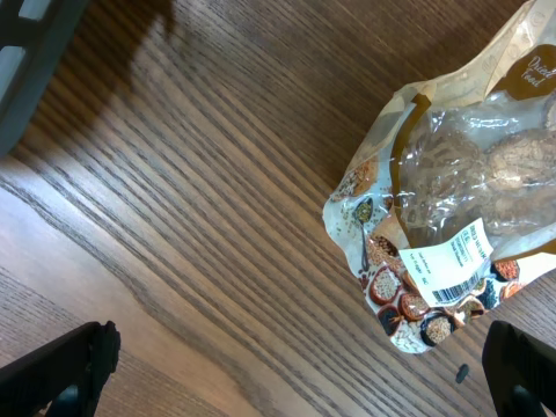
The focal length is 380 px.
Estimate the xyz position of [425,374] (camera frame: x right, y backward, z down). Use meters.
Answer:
(0.087, -0.216, 0.098)

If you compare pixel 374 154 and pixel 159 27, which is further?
pixel 159 27

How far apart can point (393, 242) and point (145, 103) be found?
13.2cm

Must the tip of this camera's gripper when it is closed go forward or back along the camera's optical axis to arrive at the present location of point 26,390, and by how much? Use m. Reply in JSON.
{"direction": "back", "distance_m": 0.025}

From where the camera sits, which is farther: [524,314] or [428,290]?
[524,314]

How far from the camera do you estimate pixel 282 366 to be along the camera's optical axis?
8.60 inches

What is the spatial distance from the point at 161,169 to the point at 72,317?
0.103 meters

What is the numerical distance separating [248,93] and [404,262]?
0.107 m

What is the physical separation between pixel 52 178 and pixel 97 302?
0.232 ft

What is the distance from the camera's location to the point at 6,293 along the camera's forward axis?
0.701 feet

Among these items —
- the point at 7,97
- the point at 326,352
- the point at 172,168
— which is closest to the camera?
the point at 7,97

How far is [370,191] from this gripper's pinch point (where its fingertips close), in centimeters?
8.1

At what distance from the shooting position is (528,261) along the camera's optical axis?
0.189 m

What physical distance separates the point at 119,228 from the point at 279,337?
0.105 metres

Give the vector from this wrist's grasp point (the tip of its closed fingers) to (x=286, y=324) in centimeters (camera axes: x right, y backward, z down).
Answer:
(0.1, -11.5, 3.1)

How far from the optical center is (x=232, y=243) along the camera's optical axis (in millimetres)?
198

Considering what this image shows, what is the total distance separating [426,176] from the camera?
0.147 m

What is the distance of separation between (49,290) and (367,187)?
18.0cm

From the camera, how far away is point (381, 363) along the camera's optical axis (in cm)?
21.5

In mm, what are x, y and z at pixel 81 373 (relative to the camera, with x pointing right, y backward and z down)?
(-44, -86, 37)

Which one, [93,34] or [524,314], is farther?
[524,314]

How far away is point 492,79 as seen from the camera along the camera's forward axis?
0.155 metres

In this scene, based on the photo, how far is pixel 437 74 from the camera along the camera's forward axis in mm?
169

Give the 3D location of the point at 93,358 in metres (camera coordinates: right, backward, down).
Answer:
(-0.044, -0.091, 0.036)

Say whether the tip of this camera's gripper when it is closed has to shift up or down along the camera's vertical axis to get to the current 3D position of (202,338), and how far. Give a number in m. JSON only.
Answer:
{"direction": "down", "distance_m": 0.040}

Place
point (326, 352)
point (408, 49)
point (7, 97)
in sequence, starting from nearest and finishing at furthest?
point (7, 97)
point (408, 49)
point (326, 352)

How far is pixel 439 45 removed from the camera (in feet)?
0.543
